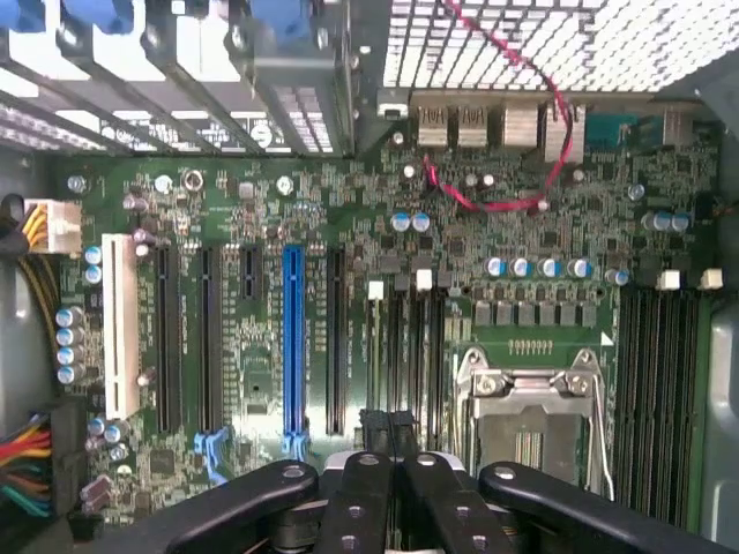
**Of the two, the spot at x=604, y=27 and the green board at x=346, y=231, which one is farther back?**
the green board at x=346, y=231

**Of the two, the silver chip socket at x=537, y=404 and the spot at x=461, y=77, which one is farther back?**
the silver chip socket at x=537, y=404

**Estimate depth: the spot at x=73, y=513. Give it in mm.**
224 millimeters

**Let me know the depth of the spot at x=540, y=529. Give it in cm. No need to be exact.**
9 centimeters

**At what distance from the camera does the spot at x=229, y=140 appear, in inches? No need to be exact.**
7 inches

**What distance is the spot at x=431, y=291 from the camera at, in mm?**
215 millimeters

